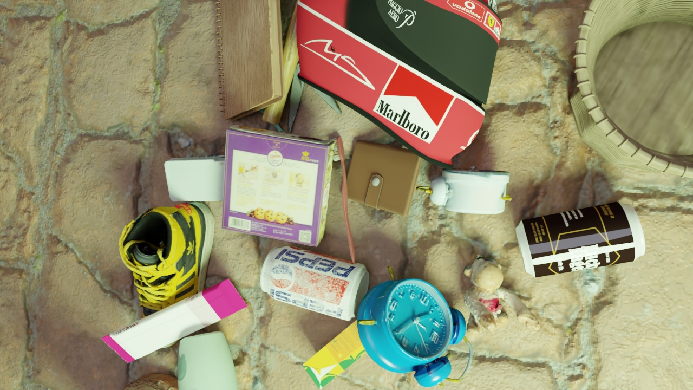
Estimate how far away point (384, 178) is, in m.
0.663
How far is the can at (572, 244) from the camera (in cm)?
59.3
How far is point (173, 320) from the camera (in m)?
0.724
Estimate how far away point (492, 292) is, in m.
0.590
